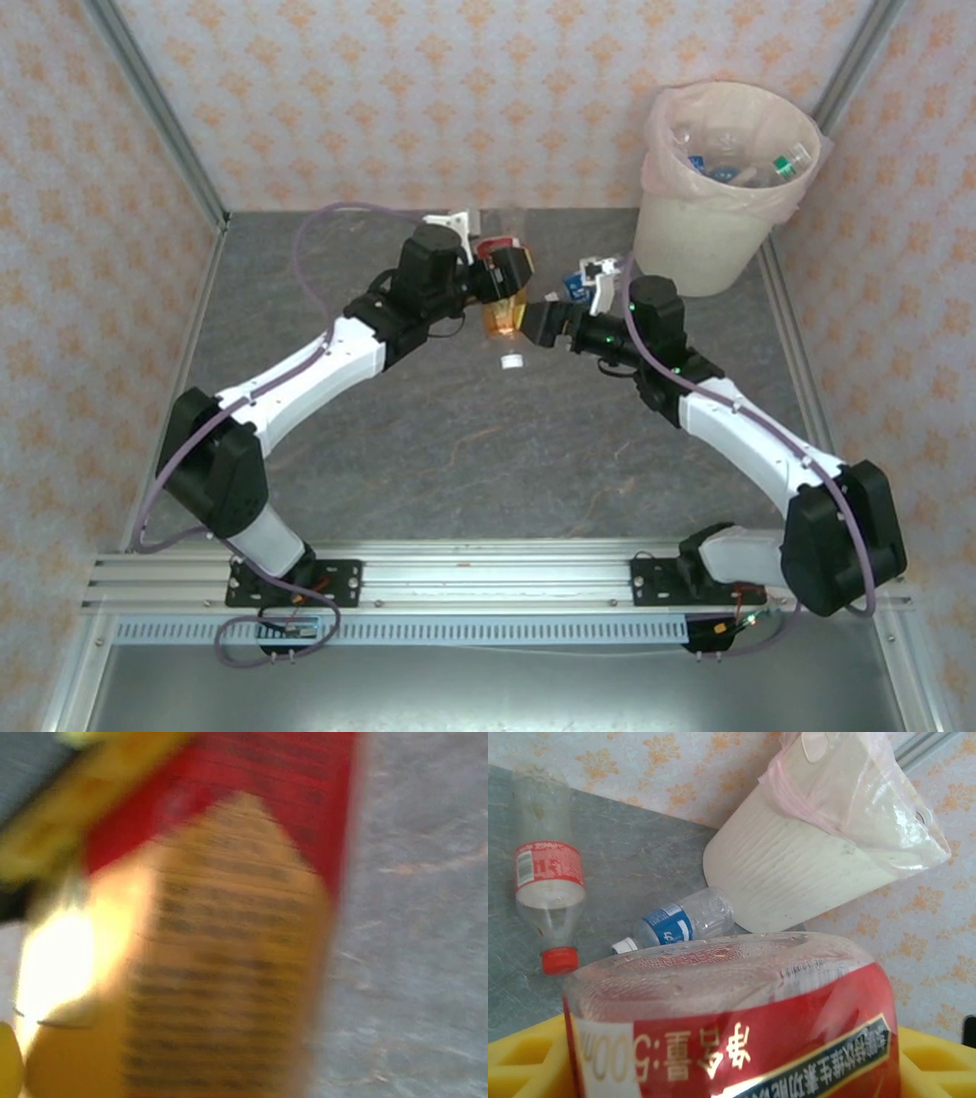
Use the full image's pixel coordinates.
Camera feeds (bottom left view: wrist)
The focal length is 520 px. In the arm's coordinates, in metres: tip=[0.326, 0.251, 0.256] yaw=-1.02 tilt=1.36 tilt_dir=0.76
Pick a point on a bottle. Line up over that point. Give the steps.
Bottle: pixel (227, 933)
Going straight down, the gripper lands at: (274, 1045)
Offset right in the picture ≈ 0.006 m (measured parallel to the ground, though from here the point appears left of the landing spot)
Offset up in the picture ≈ 0.013 m
Picture right, in the arm's axes = (cos(yaw), sin(yaw)) = (cos(-1.02), sin(-1.02)) = (0.523, -0.852)
Picture up, in the arm's axes = (-sin(yaw), cos(yaw)) = (0.852, 0.523)
Move = offset right · picture right + offset up · picture up = 0.006 · (0.523, -0.852) + 0.013 · (0.852, 0.523) = (0.014, 0.002) m
New position = tip + move = (0.326, 0.251) + (0.014, 0.002) = (0.340, 0.253) m
Distance to move = √(0.014² + 0.002²) = 0.014 m
Lined up already (within 0.02 m)? 0.014 < 0.02, so yes
